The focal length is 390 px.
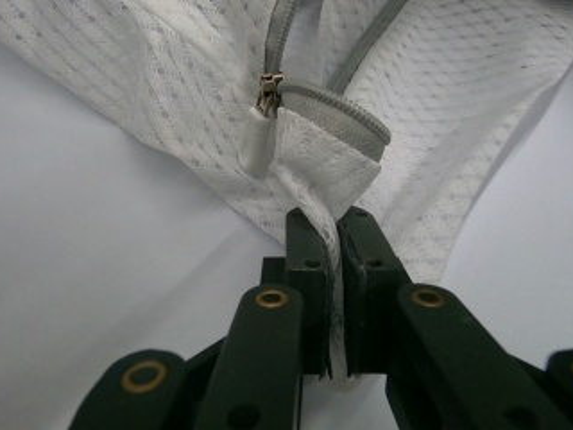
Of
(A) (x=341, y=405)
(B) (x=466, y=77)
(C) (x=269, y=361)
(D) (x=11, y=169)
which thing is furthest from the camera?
(B) (x=466, y=77)

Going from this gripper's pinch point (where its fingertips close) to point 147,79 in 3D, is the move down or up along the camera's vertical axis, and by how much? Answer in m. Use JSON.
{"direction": "up", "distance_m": 0.046}

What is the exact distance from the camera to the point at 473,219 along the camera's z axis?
12.1 cm

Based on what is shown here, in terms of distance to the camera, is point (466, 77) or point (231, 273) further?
point (466, 77)

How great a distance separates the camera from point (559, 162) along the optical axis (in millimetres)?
140

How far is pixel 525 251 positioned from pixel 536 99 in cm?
6.7

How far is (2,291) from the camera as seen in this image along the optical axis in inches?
3.96

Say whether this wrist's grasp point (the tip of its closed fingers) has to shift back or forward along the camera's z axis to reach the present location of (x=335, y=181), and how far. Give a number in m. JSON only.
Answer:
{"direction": "back", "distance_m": 0.027}

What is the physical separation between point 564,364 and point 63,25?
0.475 ft

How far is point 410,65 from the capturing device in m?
0.143

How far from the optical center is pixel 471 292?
0.372ft

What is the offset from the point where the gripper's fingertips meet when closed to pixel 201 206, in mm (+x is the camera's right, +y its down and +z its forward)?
(-34, -10, 2)

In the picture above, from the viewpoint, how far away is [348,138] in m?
0.082

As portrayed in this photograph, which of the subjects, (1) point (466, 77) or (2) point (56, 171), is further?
(1) point (466, 77)

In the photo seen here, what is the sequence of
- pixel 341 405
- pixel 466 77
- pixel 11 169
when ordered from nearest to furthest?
1. pixel 341 405
2. pixel 11 169
3. pixel 466 77

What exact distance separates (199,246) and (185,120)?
36 millimetres

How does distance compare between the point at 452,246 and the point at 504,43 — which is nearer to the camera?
the point at 452,246

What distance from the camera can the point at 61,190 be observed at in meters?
0.116

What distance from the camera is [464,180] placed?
118 mm

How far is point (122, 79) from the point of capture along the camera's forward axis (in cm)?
11.7

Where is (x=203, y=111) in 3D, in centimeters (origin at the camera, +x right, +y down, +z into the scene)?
(-2.3, -2.9, 10.8)

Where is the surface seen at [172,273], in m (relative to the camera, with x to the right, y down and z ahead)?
(-0.031, 0.016, 0.107)

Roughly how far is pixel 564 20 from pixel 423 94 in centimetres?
8.7

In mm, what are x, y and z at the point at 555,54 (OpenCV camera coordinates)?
(111, -66, 159)

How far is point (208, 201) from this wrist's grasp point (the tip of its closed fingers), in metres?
0.034

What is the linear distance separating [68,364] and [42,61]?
0.091m
